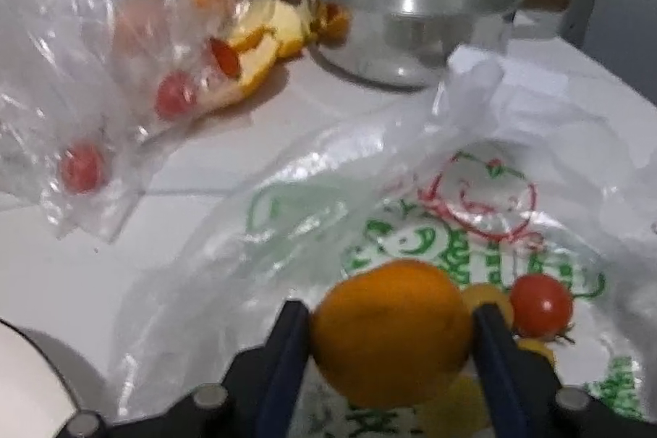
Sorting objects by depth in ascending order, with depth measured from the camera, which comes first, the red tomato at 545,305 or the orange at 392,329?
A: the orange
B: the red tomato
A: the orange
Applying a synthetic depth-of-field filter focused right near the lens, which would lose less detail, the red tomato at 545,305 or the orange at 392,329?
A: the orange
B: the red tomato
A: the orange
If the orange at 392,329 were exchanged with the red tomato at 545,305, would the orange at 392,329 have to travel rightward in the camera's view?
A: yes
B: no
A: yes
If the orange at 392,329 and the red tomato at 545,305 were packed into a tray keeping their left-to-right order from the photo, which end would the red tomato at 545,305 go in, left or right?
A: left
B: right
B: right
